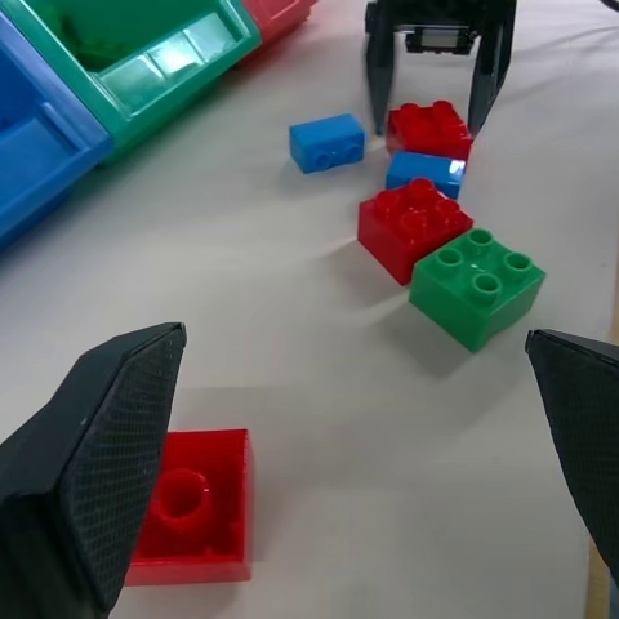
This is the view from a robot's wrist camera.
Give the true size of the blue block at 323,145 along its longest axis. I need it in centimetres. 3.7 cm
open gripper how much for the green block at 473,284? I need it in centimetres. 3.7 cm
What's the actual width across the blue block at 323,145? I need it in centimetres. 2.3 cm
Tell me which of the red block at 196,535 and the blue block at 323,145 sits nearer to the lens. the red block
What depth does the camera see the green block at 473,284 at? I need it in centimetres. 16.4 cm
